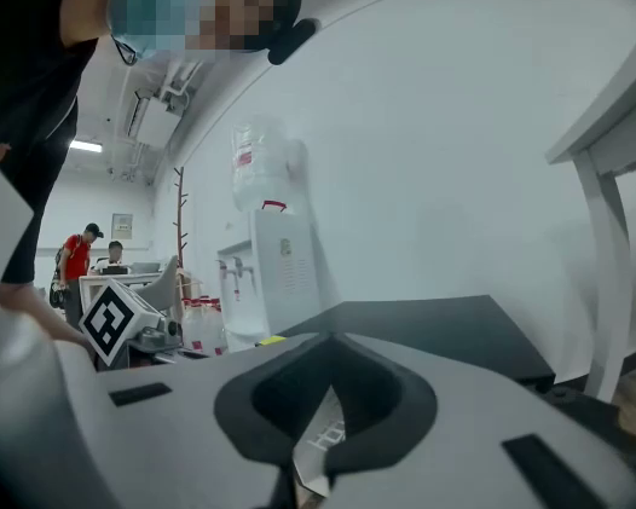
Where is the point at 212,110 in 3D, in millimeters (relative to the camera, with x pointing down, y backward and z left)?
(-1537, -1534, 1199)

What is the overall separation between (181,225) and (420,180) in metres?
2.29

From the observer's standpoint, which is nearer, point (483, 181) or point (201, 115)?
point (483, 181)

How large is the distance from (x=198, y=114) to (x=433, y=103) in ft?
8.92

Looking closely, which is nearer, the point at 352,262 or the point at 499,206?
the point at 499,206

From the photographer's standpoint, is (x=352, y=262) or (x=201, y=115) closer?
(x=352, y=262)

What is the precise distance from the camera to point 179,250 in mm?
1404

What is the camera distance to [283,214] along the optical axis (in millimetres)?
648

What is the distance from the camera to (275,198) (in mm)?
693

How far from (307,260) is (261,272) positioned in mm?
220

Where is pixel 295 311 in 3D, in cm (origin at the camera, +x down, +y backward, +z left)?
(19.7, -62.5, 7.9)

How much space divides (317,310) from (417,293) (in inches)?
14.99

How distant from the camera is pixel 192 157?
173.8 centimetres

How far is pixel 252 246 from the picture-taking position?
0.55 meters

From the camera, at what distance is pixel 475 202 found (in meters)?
0.42

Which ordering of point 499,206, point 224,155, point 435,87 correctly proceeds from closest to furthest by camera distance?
point 499,206, point 435,87, point 224,155

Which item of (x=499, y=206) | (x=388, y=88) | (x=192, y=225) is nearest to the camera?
(x=499, y=206)

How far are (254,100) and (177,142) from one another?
2362mm

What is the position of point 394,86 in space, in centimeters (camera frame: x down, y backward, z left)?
(-67.5, -52.5, -29.5)

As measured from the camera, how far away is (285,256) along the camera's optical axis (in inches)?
24.85

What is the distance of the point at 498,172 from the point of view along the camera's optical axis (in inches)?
14.40

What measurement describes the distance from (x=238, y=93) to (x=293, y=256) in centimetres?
163.5

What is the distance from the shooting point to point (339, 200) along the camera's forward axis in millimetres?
690
